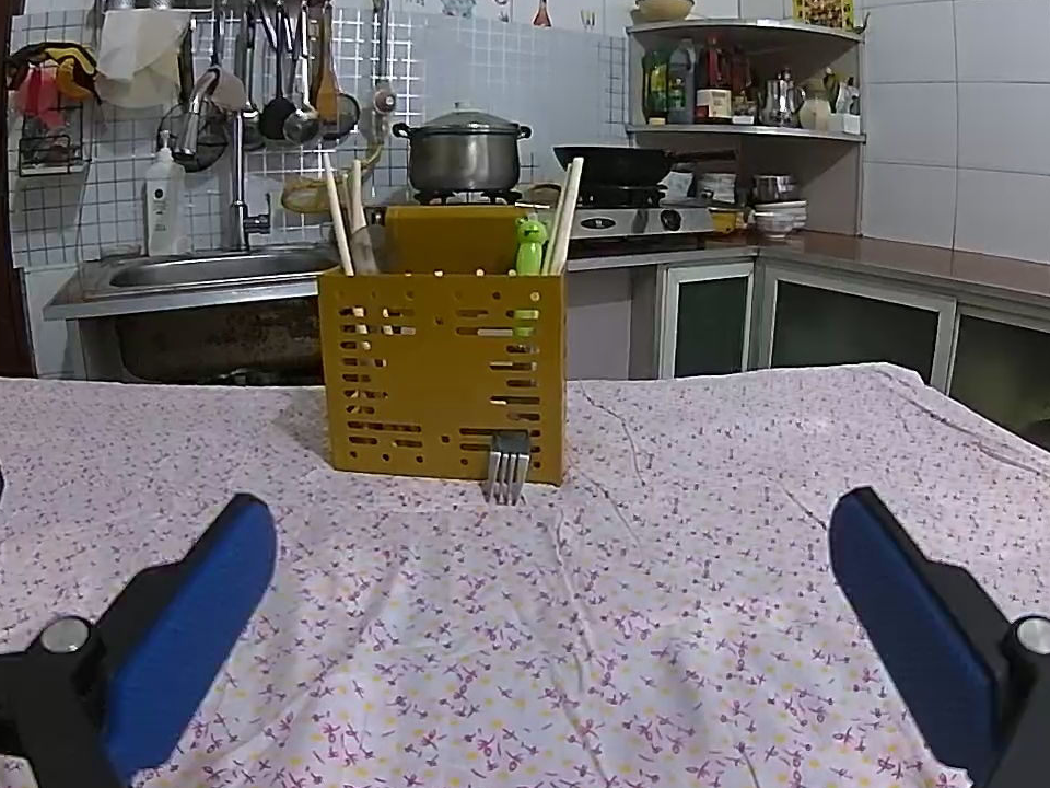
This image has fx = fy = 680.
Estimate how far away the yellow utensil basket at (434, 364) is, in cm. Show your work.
Physical size: about 14.9 cm
Opposite edges: (325, 373), (565, 379)
Size in the image = sqrt((565 - 325)^2 + (379 - 373)^2) = 240 px
Depth = focal length * physical size / size in the image = 680 * 14.9 / 240 = 42.2 cm
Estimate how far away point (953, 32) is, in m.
1.555
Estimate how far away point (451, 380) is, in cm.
39.7
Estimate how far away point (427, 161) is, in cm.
137.8
